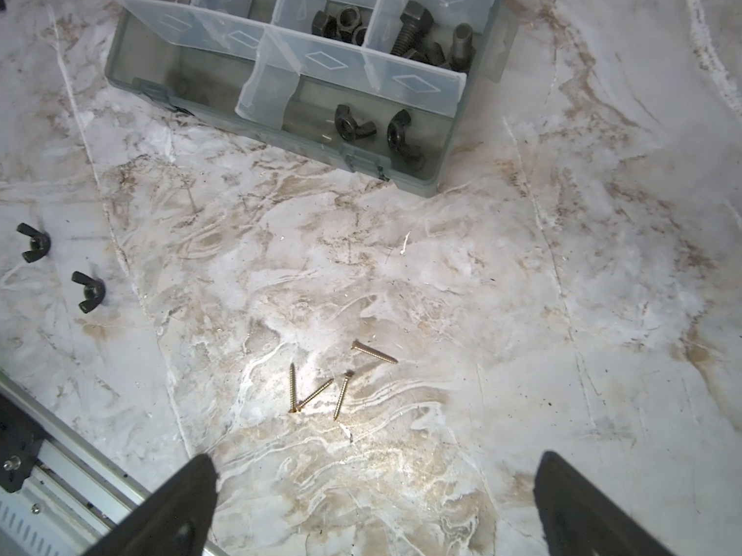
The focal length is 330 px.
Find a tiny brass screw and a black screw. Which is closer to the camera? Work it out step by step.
Tiny brass screw: pixel (349, 374), depth ≈ 27.8 cm
Black screw: pixel (417, 18), depth ≈ 24.6 cm
Compare the depths: 24.6 < 27.8
Answer: black screw
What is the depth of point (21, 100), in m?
0.364
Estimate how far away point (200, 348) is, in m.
0.310
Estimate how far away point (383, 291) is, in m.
0.274
